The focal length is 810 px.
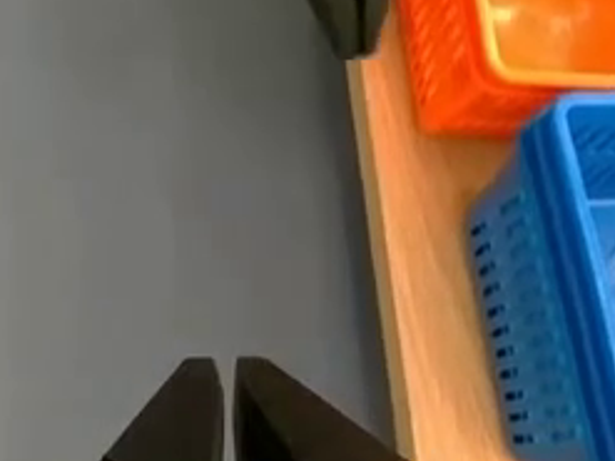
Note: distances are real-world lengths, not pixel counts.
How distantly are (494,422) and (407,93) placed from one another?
12.0 cm

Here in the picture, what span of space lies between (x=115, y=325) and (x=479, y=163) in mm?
142

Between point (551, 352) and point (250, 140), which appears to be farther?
point (250, 140)

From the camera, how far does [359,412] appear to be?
314 mm

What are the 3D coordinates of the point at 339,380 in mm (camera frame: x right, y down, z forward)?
(11, 55, 315)

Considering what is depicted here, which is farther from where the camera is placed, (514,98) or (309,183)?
(309,183)

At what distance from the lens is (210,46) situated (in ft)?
1.131

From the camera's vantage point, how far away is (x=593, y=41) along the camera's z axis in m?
0.359

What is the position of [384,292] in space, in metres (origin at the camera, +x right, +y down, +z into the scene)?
(0.025, 0.021, 0.291)

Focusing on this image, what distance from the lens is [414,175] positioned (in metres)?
0.308

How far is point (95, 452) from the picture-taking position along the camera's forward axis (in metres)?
0.273

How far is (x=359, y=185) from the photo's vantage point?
347mm

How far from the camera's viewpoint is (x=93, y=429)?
0.275m

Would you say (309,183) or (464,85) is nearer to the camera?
(464,85)

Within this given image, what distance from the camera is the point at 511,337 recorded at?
0.900ft

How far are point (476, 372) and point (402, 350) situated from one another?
0.088ft

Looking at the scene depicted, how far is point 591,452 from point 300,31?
0.208 m
